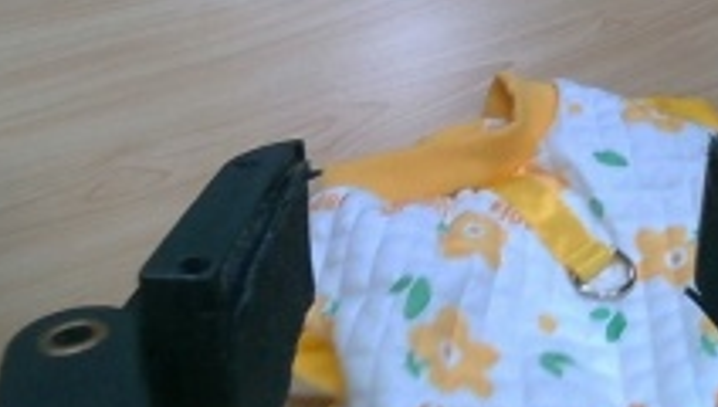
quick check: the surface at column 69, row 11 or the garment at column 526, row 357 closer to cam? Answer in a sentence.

That would be the garment at column 526, row 357.

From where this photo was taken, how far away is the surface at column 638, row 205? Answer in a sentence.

It's 26.2 cm away.

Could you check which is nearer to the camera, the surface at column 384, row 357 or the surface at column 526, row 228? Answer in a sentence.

The surface at column 384, row 357 is nearer the lens.

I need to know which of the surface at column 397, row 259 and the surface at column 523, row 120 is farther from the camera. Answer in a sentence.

The surface at column 523, row 120 is further.

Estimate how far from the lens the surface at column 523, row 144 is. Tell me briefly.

Depth: 27.9 cm.

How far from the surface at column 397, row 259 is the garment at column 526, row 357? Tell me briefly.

Just about 4.8 cm.

